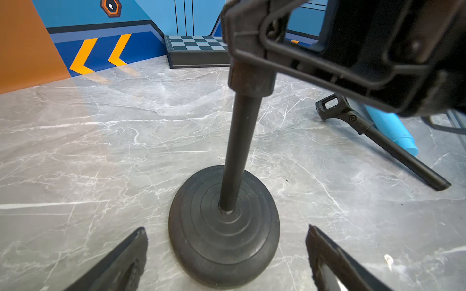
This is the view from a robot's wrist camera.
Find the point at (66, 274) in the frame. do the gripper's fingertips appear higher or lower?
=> higher
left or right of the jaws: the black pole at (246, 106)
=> right
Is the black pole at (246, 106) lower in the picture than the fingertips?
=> no
